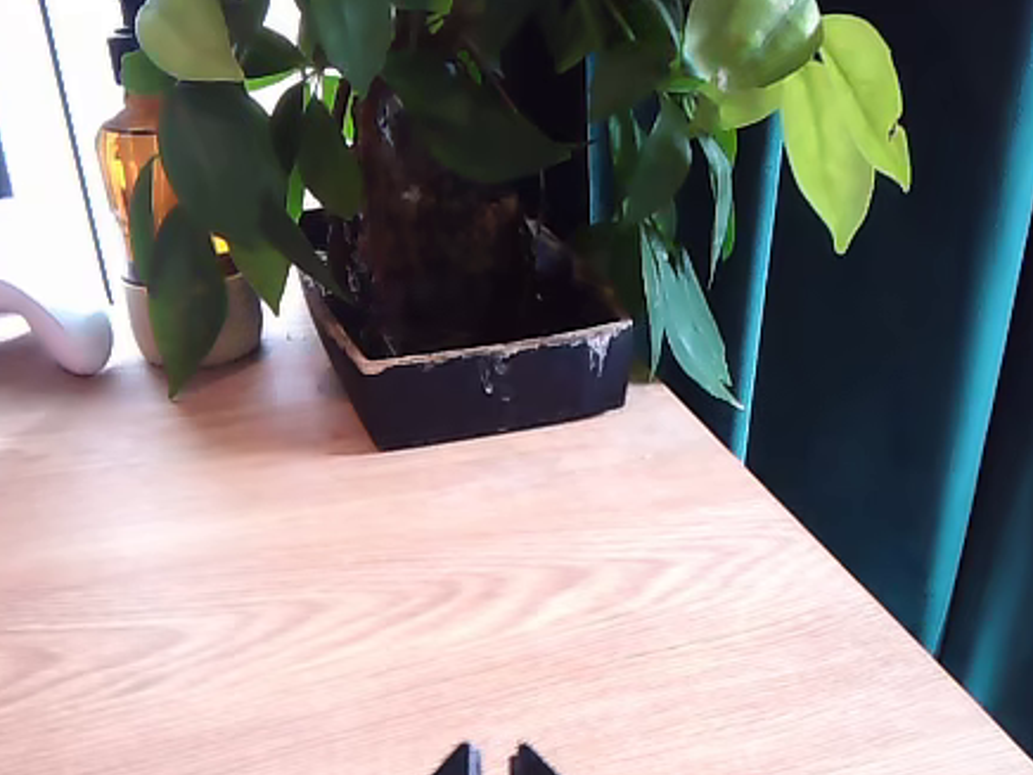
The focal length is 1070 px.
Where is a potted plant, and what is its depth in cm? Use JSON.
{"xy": [465, 321], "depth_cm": 51.4}
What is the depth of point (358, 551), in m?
0.39
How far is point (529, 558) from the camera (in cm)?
38.6
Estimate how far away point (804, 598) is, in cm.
36.3
